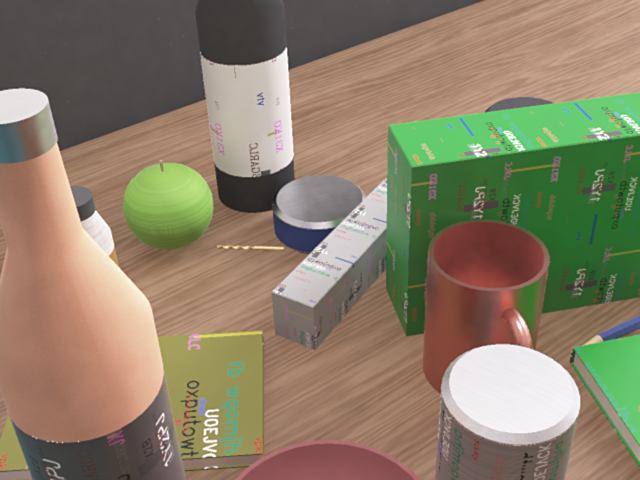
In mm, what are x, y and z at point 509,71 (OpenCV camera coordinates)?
(231, -205, 1029)

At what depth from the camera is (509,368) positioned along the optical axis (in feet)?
1.538

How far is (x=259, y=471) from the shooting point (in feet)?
1.709

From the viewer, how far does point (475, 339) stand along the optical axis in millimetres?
557

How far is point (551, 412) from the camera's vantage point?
1.449 feet

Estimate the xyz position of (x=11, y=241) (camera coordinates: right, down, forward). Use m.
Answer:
(-0.128, 0.001, 0.350)

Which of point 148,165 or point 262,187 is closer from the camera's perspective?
point 262,187

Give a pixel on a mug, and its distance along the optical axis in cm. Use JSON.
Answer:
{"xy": [480, 308], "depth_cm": 54.0}

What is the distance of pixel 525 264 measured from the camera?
1.943ft

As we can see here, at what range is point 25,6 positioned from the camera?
0.835m

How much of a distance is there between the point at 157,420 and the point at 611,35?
35.66 inches

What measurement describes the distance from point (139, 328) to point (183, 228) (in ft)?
1.119

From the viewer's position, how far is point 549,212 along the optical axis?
24.00 inches

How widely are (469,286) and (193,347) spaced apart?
220mm

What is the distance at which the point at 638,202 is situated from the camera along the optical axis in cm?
62.1

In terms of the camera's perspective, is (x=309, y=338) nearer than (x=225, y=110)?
Yes

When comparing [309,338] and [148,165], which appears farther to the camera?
[148,165]

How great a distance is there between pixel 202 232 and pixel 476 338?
28.7 centimetres
